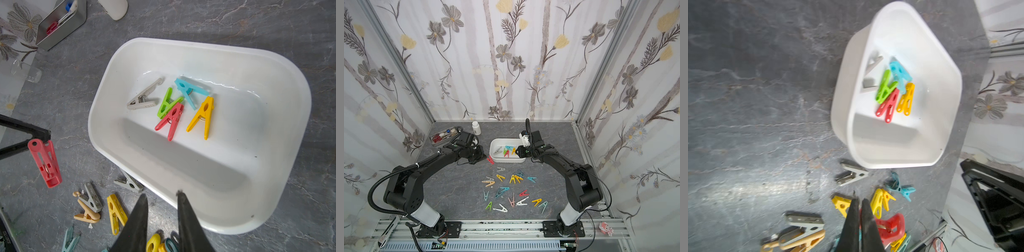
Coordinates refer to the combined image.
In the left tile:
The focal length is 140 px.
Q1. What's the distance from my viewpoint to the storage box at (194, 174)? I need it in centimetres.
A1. 20.1 centimetres

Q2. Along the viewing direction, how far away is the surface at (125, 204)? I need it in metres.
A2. 0.239 metres

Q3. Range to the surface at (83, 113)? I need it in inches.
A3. 12.7 inches

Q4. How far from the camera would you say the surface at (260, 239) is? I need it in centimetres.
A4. 16.7 centimetres

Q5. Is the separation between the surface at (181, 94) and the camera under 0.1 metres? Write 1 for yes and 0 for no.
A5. 0

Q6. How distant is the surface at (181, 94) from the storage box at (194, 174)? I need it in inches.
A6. 4.5 inches

